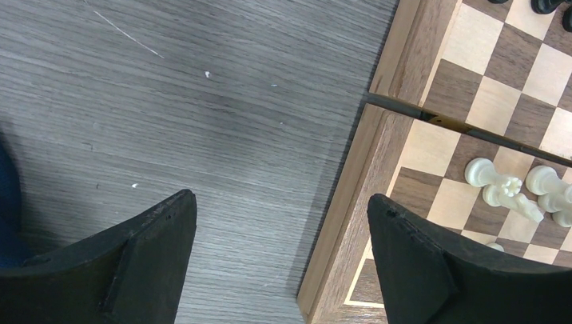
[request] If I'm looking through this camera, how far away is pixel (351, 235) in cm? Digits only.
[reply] 20.0
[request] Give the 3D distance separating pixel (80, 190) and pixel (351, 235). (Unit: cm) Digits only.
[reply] 15.1
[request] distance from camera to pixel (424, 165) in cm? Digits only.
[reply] 19.8
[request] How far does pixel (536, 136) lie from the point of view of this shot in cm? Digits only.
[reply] 21.3
